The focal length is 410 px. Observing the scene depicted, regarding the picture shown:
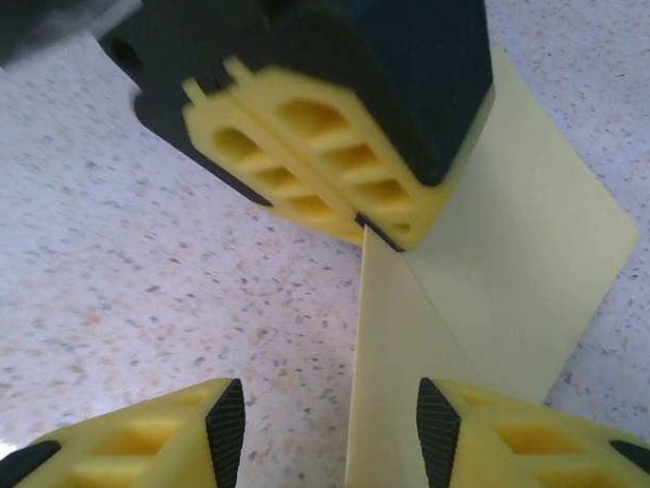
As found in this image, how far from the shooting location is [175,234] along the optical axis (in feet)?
0.576

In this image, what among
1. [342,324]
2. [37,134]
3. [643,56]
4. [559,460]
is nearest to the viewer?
[559,460]

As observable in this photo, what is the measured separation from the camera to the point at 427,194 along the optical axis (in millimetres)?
77

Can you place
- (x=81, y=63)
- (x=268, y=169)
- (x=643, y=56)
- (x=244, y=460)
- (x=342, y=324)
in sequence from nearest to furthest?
1. (x=268, y=169)
2. (x=244, y=460)
3. (x=342, y=324)
4. (x=81, y=63)
5. (x=643, y=56)

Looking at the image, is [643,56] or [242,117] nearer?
[242,117]

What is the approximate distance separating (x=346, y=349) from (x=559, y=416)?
9.4 cm

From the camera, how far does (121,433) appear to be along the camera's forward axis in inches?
2.69

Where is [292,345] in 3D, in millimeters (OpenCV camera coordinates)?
(-12, 38, 156)

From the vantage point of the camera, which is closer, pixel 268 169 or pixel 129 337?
pixel 268 169

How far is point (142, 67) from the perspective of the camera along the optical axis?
0.066m

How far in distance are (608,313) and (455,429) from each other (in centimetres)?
14.3

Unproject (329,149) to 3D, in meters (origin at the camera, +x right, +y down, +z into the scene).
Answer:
(0.001, -0.016, 0.072)

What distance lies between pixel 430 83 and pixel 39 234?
0.174 metres

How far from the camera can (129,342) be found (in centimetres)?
15.2

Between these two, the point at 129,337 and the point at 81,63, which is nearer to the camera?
the point at 129,337

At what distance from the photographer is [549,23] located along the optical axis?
0.913ft

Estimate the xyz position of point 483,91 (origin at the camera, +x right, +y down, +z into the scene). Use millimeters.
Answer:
(32, -31, 82)

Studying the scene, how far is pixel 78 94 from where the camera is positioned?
0.696ft

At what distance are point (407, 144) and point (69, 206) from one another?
0.554 ft

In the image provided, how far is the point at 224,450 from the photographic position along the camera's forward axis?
0.259 ft

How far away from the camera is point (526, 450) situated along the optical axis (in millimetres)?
70

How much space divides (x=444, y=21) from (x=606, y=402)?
0.515ft

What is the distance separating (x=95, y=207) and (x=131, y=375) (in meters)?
0.078
